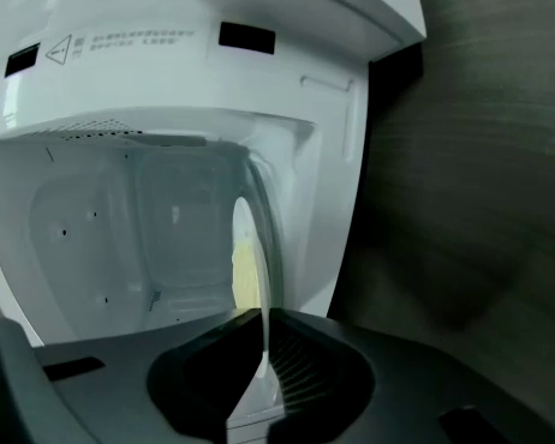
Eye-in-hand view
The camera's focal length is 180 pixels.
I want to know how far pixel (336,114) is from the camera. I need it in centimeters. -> 7.1 cm
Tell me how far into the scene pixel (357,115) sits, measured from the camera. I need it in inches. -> 2.9 in
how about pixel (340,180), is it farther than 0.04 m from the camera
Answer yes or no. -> yes
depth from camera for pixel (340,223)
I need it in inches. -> 3.5 in
